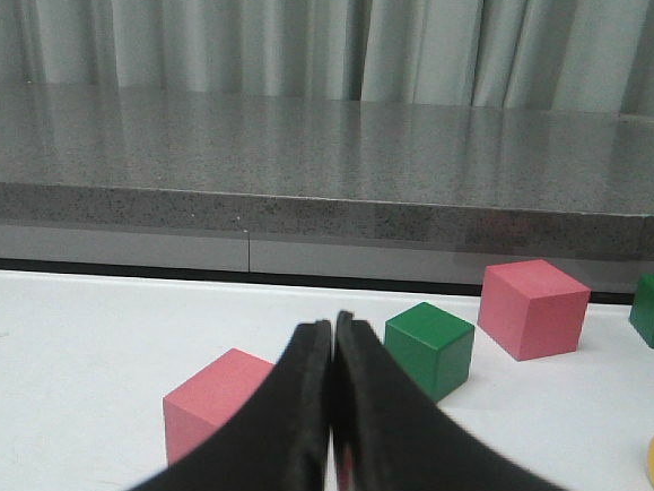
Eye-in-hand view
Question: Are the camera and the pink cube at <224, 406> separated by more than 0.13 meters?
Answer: yep

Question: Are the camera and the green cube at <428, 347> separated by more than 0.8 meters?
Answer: nope

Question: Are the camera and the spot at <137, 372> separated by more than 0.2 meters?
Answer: yep

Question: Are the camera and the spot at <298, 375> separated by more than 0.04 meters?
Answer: yep

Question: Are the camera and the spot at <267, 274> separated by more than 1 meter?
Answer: nope

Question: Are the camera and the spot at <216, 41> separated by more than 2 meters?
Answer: nope

